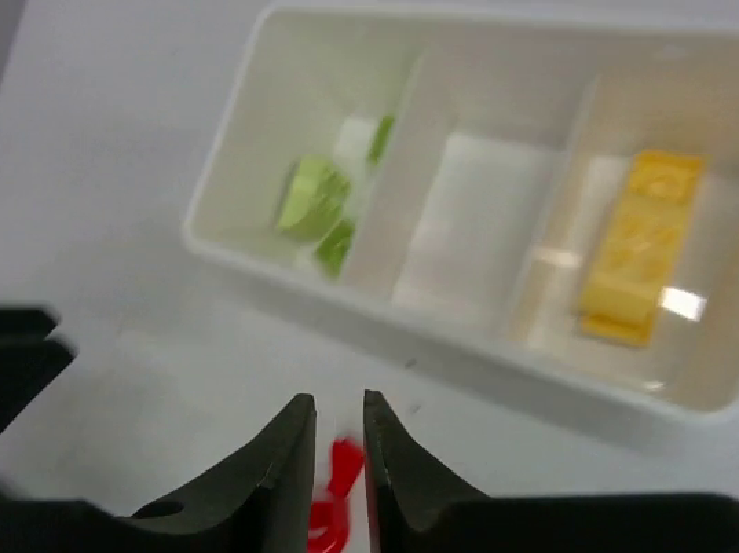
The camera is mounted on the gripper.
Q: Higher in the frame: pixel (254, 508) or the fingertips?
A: The fingertips
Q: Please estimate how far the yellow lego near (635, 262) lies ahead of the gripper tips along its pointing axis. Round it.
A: 10 centimeters
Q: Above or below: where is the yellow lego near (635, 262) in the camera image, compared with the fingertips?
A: Above
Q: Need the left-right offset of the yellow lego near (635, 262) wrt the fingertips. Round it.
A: Right by 13 centimeters
